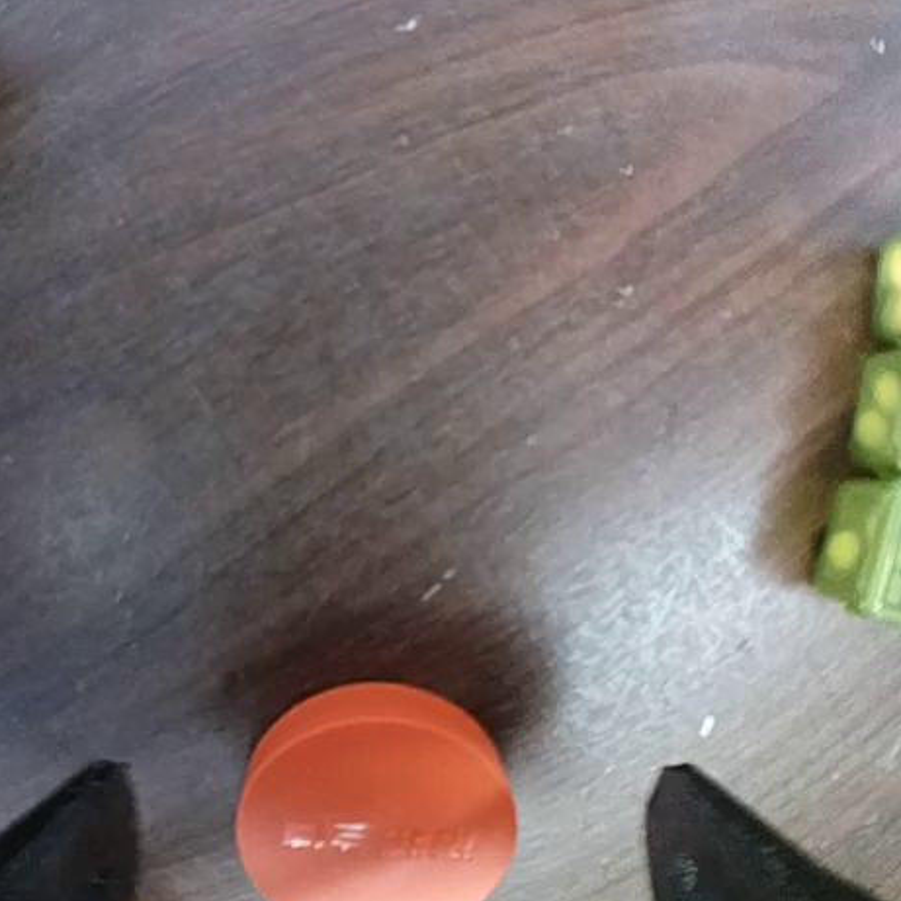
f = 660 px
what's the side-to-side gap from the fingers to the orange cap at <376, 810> Close to 3 mm to the left.
